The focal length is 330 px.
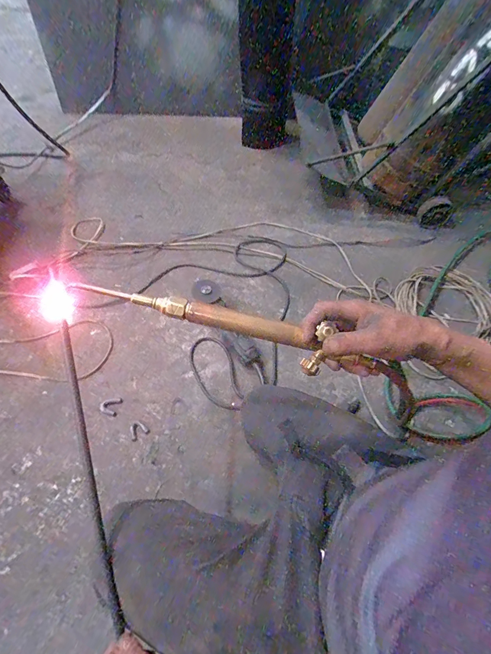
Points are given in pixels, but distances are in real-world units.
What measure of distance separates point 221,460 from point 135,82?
1.687 m

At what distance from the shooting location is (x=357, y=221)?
4.193 feet

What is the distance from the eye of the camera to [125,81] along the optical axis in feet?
5.081

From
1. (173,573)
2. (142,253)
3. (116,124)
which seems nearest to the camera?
(173,573)

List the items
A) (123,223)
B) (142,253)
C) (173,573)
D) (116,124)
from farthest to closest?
1. (116,124)
2. (123,223)
3. (142,253)
4. (173,573)

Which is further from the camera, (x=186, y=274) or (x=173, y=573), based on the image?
(x=186, y=274)

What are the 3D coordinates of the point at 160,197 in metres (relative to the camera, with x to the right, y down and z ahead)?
(-0.328, -0.502, 1.292)

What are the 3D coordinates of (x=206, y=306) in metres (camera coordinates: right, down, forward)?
(-0.048, -0.025, 0.410)

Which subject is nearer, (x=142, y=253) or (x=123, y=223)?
(x=142, y=253)

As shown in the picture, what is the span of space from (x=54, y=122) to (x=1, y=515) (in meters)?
1.815

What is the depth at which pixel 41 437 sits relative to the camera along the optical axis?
2.611 ft

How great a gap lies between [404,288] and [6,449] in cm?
116.4

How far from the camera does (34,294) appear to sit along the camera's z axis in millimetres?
1018

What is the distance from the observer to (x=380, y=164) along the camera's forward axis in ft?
3.668

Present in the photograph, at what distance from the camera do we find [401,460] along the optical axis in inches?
19.57

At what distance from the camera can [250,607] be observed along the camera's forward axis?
421mm

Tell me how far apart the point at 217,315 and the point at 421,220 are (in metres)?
1.160

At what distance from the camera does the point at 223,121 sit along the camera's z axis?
5.099 ft

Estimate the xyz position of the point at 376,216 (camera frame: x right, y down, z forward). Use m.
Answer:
(0.499, -0.420, 1.274)

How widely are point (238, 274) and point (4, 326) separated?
2.332 ft

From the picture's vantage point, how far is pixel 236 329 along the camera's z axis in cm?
41.6

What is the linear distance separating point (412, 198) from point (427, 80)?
0.344 metres

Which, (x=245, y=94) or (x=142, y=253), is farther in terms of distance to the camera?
(x=245, y=94)
